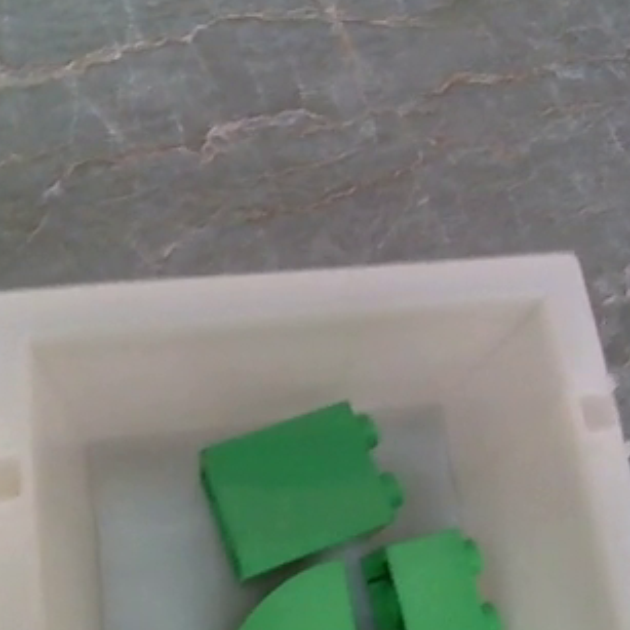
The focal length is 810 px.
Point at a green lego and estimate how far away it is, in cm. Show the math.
Pixel: (294, 487)
Edges: (216, 517), (370, 459)
Apparent size = √((370 - 216)² + (517 - 459)²) = 165 px
Actual size ≈ 3.8 cm
Depth = focal length × actual size / apparent size = 810 × 3.8 / 165 = 18.7 cm
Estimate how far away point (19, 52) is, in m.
0.25
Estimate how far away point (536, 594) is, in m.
0.18
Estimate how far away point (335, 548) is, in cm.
20.4
